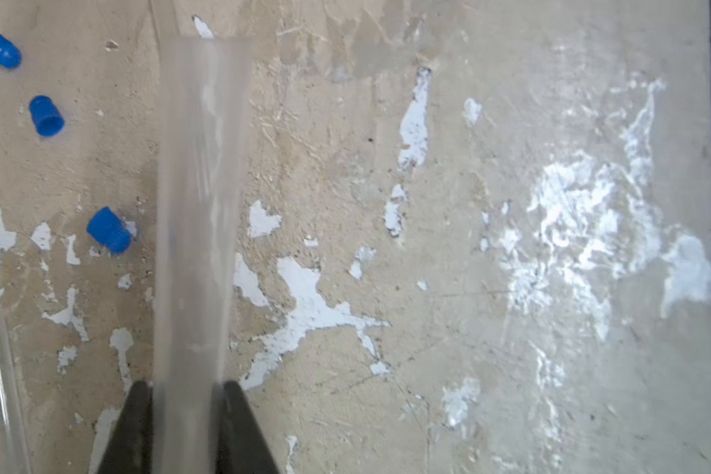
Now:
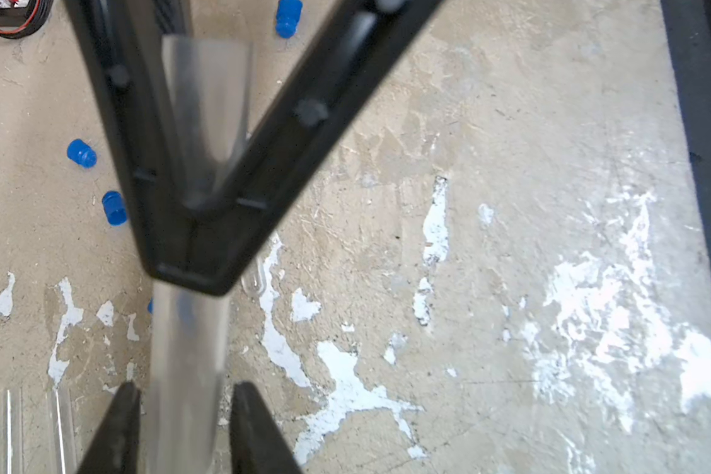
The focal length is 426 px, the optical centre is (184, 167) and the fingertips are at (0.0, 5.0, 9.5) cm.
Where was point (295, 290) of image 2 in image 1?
[253, 203]
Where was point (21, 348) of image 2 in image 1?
out of view
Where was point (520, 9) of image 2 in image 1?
out of view
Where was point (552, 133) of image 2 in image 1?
[556, 11]
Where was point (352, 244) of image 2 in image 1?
[319, 150]
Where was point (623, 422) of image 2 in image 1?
[598, 330]
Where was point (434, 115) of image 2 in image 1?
out of view
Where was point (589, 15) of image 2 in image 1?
out of view
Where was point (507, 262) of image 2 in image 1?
[491, 164]
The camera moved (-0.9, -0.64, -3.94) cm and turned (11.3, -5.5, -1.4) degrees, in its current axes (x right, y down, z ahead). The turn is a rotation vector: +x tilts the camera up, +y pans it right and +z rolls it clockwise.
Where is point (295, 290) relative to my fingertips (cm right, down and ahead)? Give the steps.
Same point in image 1: (253, 203)
Lens distortion: small
Corrected for the turn = (253, 203) rotated by (-11.3, 5.5, 1.4) degrees = (297, 294)
Parallax in y = 294 - 290 = 4 px, too small to triangulate
Estimated depth ≈ 23.1 cm
Right of the camera ≈ 6.0 cm
Down from the camera ≈ 6.2 cm
From the fingertips = (right, down, depth) - fingertips = (6.0, 6.2, 23.1) - (0.0, 5.0, 9.5) = (6.0, 1.2, 13.6) cm
Is that point where the fingertips would close? no
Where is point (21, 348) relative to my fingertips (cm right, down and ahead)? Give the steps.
Same point in image 1: out of view, so can't triangulate
Estimated depth ≈ 30.4 cm
Right of the camera ≈ -11.7 cm
Down from the camera ≈ 12.1 cm
From the fingertips = (right, down, depth) - fingertips = (-11.7, 12.1, 30.4) - (0.0, 5.0, 9.5) = (-11.7, 7.1, 20.9) cm
Is that point where the fingertips would close? no
